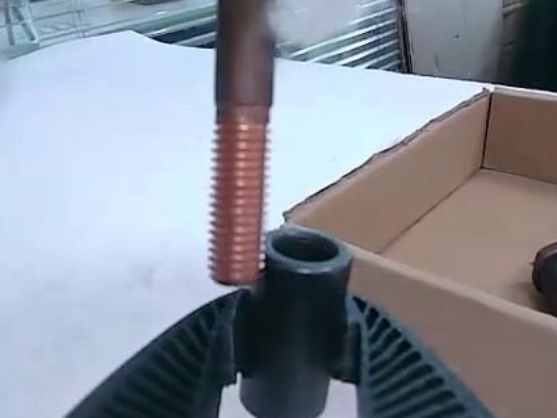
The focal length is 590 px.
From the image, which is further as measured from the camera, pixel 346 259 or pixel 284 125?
pixel 284 125

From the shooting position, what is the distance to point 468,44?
1.291 meters

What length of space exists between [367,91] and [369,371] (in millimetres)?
381

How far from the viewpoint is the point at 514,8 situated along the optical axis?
139.5 centimetres

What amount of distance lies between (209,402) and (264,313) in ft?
0.069

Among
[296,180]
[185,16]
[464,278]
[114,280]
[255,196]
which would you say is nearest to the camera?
[255,196]

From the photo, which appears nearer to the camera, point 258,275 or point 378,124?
point 258,275

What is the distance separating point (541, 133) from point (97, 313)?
0.209 metres

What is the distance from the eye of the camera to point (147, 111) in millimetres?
468

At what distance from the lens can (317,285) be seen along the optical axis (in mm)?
108

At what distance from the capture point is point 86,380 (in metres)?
0.203

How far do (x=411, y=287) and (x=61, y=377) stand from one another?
0.405 feet

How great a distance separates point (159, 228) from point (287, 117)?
0.161 m

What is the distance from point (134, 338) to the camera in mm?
220

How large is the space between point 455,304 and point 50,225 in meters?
0.223

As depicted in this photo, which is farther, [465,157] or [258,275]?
[465,157]

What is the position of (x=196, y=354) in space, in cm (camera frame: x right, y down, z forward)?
(-1.4, 2.6, 10.5)

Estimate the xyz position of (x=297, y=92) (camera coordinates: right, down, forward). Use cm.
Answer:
(1.5, -9.3, 47.3)

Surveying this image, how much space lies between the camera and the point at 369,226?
0.735 feet

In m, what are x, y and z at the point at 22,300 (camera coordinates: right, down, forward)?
(-0.104, 0.037, 0.250)

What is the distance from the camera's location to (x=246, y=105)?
0.317 ft

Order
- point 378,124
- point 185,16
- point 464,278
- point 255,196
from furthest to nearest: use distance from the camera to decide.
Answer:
point 185,16 → point 378,124 → point 464,278 → point 255,196

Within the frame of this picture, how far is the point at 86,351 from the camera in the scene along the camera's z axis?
216mm
